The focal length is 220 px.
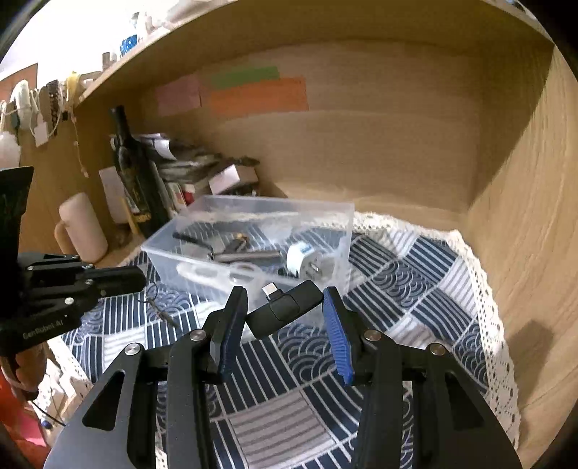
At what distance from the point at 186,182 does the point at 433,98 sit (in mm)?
468

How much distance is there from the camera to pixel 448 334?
183mm

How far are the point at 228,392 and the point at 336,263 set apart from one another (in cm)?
21.8

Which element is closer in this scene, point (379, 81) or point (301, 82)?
point (379, 81)

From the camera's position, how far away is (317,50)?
0.267 m

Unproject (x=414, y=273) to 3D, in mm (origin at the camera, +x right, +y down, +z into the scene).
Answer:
(183, 48, 268)

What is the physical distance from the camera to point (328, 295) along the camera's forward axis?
0.109 meters

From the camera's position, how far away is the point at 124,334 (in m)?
0.219

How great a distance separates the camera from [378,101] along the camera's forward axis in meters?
0.287

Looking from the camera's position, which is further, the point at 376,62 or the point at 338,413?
the point at 376,62

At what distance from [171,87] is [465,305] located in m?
0.697

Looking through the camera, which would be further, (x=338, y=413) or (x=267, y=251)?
(x=267, y=251)

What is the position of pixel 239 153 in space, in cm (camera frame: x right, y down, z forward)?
(-9.1, -18.0, 43.8)

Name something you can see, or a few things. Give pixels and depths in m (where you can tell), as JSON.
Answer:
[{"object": "white travel plug", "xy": [302, 258], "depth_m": 0.265}, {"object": "clear rectangular plastic bin", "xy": [340, 217]}, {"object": "blue-and-white patterned cloth", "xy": [415, 274], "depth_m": 0.265}]

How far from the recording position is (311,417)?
0.145m

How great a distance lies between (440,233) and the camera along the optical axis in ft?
1.057

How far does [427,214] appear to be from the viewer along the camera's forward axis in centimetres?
35.5

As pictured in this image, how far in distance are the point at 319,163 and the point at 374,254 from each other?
0.193 metres
